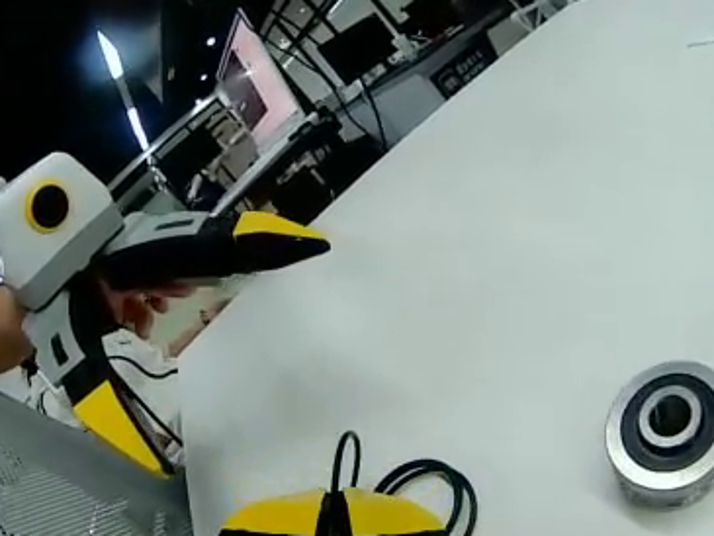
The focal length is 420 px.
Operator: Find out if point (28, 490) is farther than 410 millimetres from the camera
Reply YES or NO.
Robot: NO.
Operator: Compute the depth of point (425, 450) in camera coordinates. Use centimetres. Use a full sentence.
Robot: In camera coordinates, point (425, 450) has a depth of 16.3 centimetres.
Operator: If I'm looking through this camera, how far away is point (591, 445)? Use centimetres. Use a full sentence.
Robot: In camera coordinates, point (591, 445) has a depth of 11.6 centimetres.
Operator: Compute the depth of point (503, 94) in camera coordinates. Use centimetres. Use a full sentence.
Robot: The range from the camera to point (503, 94) is 49.9 centimetres.
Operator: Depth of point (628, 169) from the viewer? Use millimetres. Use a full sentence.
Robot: Seen from the camera, point (628, 169) lies at a depth of 214 millimetres.
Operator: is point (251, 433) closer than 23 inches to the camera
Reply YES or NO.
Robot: YES.
